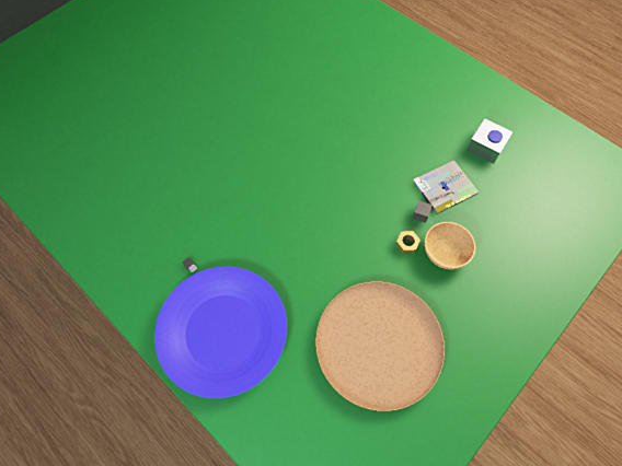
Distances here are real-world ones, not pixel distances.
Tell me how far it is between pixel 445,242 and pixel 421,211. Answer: About 3 inches.
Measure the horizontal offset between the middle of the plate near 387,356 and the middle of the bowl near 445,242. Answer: About 9 inches.
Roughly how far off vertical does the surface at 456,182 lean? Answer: About 90°.
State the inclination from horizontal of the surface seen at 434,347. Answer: About 25°.
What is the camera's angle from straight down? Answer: About 25°.
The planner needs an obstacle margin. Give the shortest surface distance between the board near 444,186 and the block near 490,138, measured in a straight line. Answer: About 2 inches.
